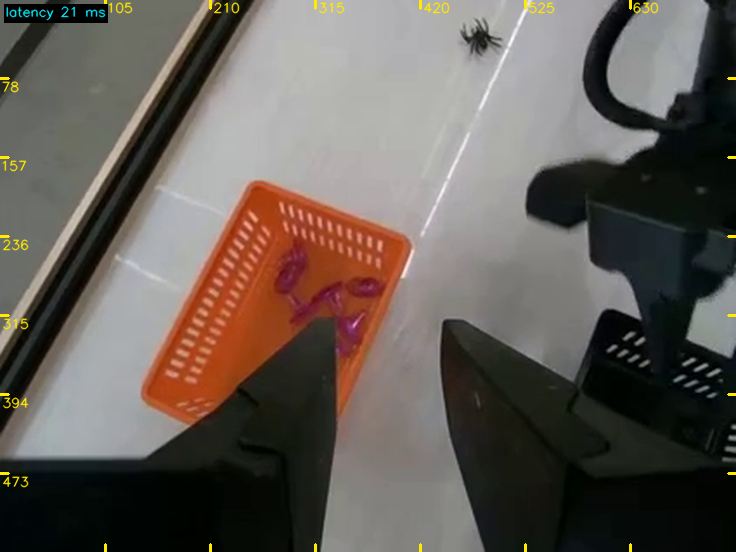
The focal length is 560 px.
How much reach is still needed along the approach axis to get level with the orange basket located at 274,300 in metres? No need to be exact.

0.26 meters.

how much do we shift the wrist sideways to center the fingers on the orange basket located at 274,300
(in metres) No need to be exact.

Left by 0.06 meters.

